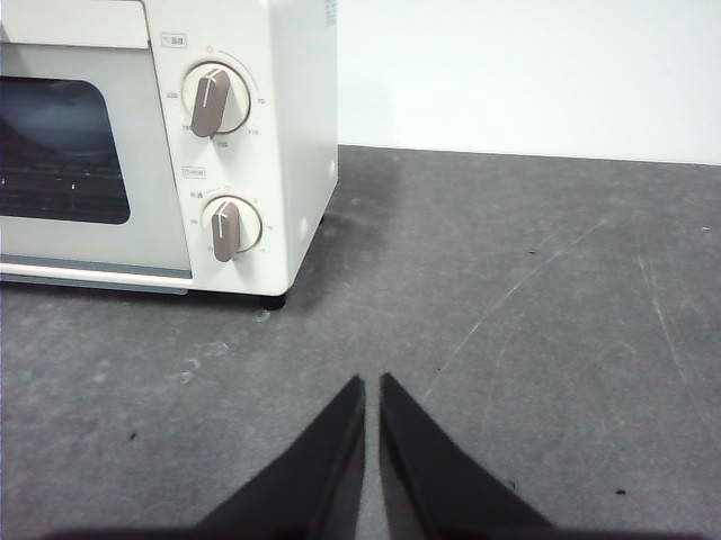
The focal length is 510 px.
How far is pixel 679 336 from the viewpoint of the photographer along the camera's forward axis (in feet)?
1.18

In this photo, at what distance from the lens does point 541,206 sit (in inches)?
21.72

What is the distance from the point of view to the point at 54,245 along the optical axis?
0.34 m

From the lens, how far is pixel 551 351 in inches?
13.38

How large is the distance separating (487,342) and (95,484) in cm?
24.0

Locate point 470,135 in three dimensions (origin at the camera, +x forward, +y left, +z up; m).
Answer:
(0.689, -0.137, 0.180)

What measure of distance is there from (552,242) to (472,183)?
153 mm

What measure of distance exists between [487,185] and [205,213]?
1.252ft

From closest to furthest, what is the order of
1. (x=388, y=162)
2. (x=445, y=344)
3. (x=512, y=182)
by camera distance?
1. (x=445, y=344)
2. (x=512, y=182)
3. (x=388, y=162)

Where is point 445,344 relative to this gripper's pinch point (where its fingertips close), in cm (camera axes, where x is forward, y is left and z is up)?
(21.8, -5.0, -2.2)

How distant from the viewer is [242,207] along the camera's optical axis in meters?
0.30

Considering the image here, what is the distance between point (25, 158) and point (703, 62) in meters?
0.71

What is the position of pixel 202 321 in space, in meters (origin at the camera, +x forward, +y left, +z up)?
(0.352, 0.116, -0.037)

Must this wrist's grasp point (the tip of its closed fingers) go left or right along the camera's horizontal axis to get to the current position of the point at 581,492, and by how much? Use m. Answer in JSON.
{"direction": "right", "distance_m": 0.103}

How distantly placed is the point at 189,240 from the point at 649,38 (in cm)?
59.2

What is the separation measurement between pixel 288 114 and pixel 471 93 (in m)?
0.43

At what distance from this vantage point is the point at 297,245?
1.149 ft

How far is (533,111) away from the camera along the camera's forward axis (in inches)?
26.25

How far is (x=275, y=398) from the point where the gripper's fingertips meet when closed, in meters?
0.18

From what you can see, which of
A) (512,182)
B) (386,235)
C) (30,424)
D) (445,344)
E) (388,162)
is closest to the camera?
(30,424)

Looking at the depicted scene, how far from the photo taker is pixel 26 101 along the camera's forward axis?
28.9 cm

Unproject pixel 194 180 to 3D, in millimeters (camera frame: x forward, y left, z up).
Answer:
(299, 103, 52)

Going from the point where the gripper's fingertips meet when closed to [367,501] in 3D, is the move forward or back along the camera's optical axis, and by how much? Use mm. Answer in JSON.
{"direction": "forward", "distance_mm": 117}

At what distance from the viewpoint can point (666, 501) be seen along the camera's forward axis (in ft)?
0.81

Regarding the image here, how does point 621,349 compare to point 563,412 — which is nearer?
point 563,412

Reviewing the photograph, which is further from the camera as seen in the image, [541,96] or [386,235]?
[541,96]
